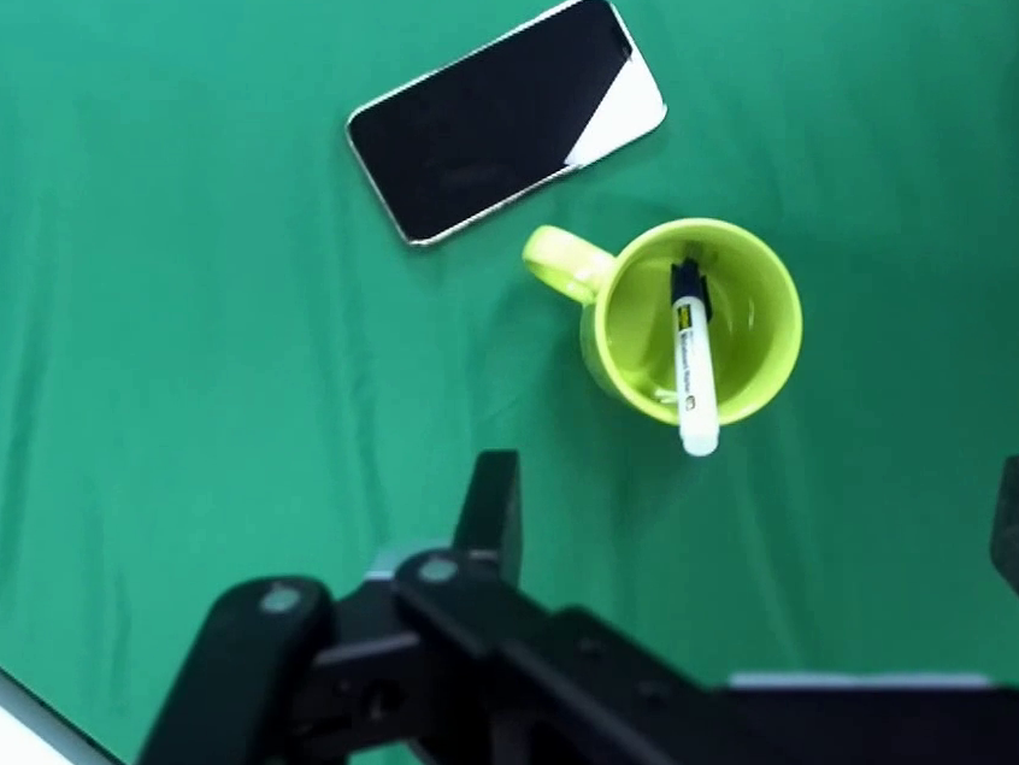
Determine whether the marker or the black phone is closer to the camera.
The marker.
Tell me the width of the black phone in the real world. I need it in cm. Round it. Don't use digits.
Seven centimetres.
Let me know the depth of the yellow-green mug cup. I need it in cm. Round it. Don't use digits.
Forty-one centimetres.
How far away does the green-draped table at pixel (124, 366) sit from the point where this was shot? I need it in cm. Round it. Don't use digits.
Forty-two centimetres.
